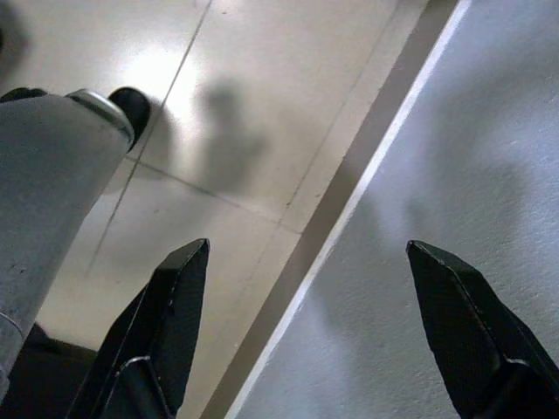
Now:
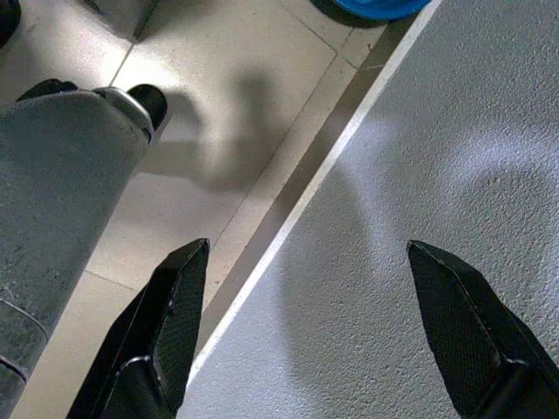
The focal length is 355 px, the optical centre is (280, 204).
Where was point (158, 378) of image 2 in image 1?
on the gripper
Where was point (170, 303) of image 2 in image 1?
on the gripper
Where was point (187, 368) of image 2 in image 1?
on the gripper
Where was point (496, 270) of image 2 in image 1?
out of view
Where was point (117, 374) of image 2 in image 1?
on the gripper
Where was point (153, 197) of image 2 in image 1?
[244, 109]
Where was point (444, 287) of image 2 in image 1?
on the gripper
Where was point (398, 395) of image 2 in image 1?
out of view
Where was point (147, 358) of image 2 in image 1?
on the gripper
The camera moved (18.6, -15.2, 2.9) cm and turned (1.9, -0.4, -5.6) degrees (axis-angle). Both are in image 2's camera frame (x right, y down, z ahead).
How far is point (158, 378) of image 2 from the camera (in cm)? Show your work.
Match in image 1: it moves with the camera, so can't triangulate
Estimated depth ≈ 7.0 cm
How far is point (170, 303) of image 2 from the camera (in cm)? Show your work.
Match in image 1: it moves with the camera, so can't triangulate
Estimated depth ≈ 7.8 cm
